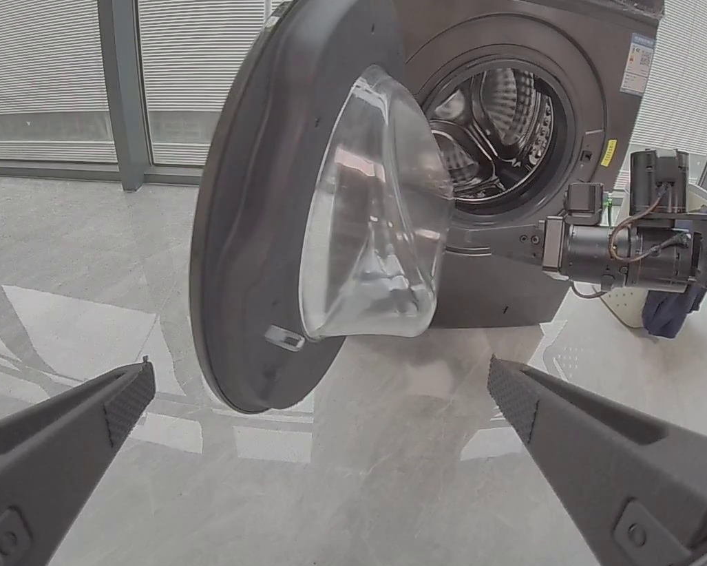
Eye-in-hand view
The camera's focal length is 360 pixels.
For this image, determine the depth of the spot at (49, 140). 116.6 centimetres
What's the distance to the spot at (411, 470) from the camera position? 62.4 centimetres
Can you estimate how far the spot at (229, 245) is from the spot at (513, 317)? 81.9 centimetres
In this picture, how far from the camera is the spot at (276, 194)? 19.5 centimetres
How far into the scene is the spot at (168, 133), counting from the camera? 122.9 centimetres
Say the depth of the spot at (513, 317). 86.3 centimetres
